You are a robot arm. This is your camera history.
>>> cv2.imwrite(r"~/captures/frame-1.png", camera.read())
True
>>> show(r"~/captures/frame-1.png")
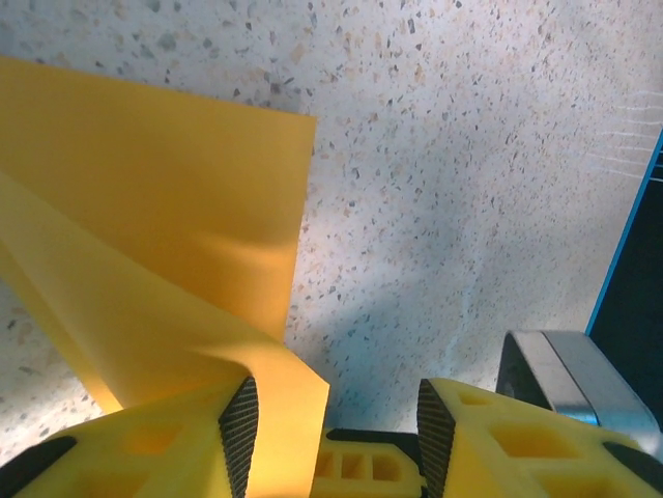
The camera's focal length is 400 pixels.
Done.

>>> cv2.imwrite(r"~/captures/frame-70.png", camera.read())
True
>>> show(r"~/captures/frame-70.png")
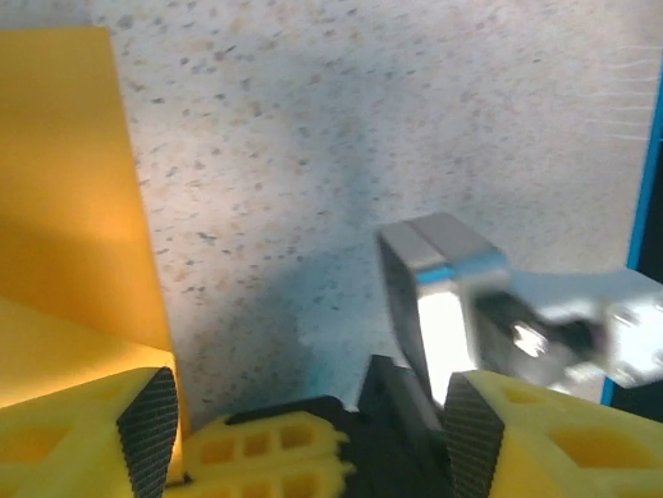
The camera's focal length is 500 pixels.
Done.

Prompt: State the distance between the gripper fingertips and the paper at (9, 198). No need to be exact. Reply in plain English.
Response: Right now, the paper at (9, 198) is 3 in from the gripper tips.

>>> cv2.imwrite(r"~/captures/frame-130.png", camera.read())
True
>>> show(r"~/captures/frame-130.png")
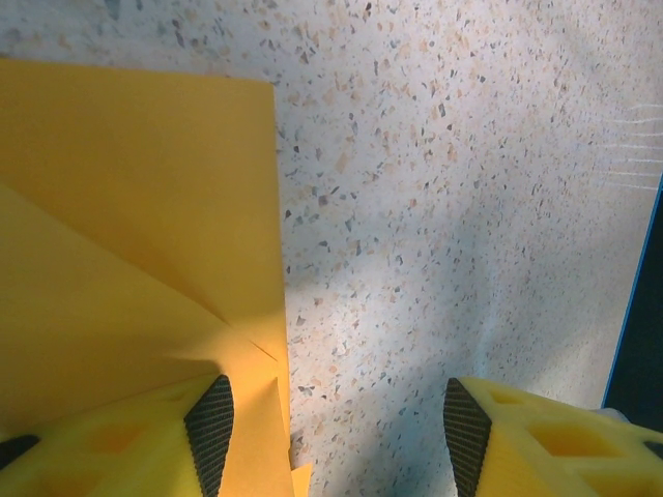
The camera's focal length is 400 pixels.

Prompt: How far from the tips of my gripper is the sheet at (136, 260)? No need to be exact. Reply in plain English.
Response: From the end effector fingertips to the sheet at (136, 260) it is 2 in.

